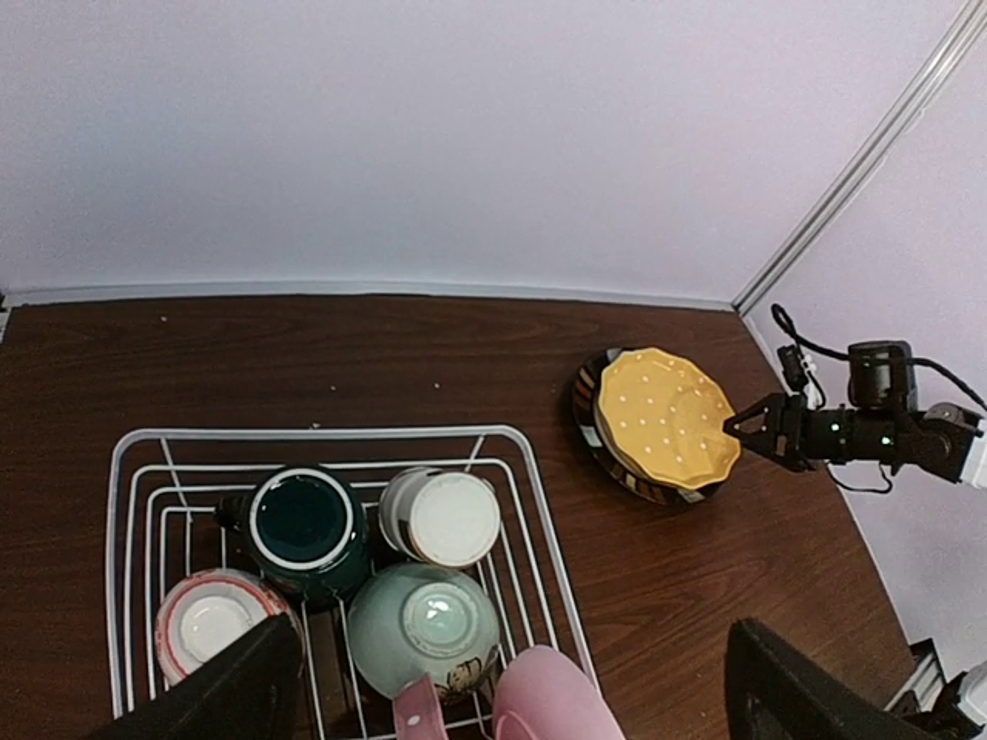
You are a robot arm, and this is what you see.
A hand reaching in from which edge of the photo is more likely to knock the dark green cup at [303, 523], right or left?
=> left
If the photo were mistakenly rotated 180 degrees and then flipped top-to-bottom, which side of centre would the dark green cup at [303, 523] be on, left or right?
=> right
